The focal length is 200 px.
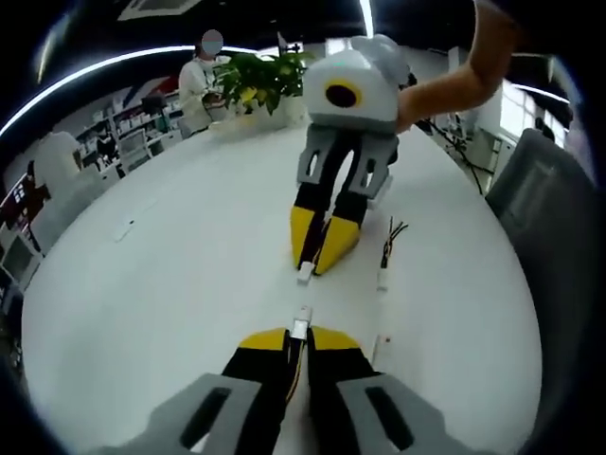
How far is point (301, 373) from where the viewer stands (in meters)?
0.103

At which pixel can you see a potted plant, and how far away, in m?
(260, 81), 0.480 m

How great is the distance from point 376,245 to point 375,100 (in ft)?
0.414

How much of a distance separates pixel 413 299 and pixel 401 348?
42 mm

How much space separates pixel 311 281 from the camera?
15.7 cm

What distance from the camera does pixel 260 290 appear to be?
154mm

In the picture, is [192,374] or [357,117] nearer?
[192,374]

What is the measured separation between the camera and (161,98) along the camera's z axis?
2690 millimetres

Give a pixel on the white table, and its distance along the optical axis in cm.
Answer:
[170,284], 16.2 cm

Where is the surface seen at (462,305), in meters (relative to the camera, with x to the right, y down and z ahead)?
(0.132, 0.058, 0.116)

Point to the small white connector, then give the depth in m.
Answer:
(301,328), 0.120 m

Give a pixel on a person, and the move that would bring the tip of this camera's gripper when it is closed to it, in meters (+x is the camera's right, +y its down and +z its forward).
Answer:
(201,81), offset (-0.713, -1.146, 0.839)

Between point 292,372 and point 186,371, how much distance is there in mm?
78

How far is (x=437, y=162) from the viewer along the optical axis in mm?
339

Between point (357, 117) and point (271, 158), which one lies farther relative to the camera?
point (271, 158)

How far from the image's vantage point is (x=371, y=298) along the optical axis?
139mm

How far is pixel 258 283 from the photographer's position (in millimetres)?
159

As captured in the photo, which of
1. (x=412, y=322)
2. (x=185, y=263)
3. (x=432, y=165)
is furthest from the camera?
(x=432, y=165)

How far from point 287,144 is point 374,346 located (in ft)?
1.530

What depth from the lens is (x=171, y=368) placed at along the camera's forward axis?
10.0cm

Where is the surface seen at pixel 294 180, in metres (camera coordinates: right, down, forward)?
(-0.012, -0.083, 0.295)
